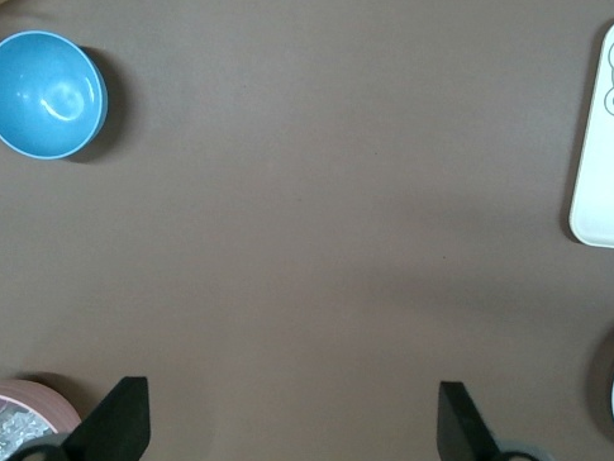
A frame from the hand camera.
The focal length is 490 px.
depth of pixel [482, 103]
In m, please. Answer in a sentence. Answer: The distance between the camera and pixel [482, 103] comes out to 0.557 m.
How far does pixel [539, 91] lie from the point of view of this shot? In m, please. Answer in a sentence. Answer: The distance between the camera and pixel [539, 91] comes out to 0.551 m.
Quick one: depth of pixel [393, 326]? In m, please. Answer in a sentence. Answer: Pixel [393, 326] has a depth from the camera of 0.613 m.
